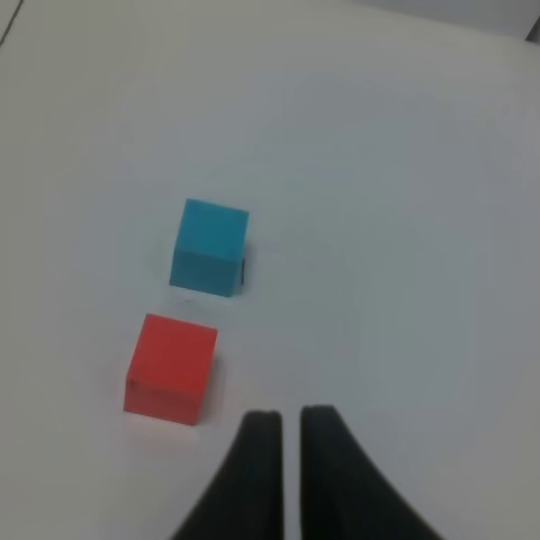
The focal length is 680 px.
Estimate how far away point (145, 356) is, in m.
0.357
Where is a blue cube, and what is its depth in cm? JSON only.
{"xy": [209, 246], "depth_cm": 41.1}
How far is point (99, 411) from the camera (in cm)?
37.9
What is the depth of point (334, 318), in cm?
44.6
